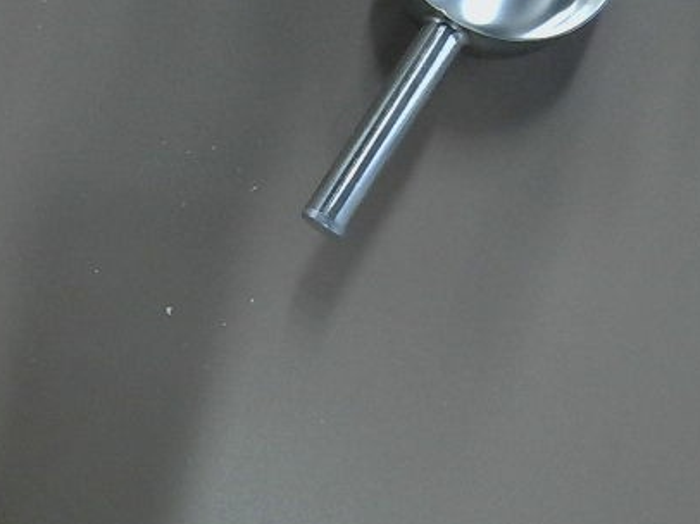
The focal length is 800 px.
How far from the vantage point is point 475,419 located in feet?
1.170

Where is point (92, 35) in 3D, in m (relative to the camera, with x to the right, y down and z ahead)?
(-0.116, -0.102, 0.351)

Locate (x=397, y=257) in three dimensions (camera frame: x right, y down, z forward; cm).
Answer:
(2.1, -0.2, 35.6)

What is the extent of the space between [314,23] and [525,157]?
0.112 m

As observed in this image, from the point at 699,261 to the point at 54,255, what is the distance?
28.6 centimetres

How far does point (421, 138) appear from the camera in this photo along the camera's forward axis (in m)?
0.357

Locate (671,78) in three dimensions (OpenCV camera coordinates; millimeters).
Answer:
(143, -82, 361)

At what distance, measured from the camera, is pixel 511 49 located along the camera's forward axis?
0.319 meters

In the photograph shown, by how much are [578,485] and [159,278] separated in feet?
0.676

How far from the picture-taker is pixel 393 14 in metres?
0.357

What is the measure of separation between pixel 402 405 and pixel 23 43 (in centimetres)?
23.4

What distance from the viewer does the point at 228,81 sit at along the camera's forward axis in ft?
1.158

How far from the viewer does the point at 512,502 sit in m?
0.357

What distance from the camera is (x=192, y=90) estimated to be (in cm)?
35.2

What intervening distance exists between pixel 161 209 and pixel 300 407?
10.8cm

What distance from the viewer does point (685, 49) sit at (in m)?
0.361

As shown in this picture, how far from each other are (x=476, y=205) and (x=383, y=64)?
7.6 centimetres

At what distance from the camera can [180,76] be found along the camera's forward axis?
1.155ft
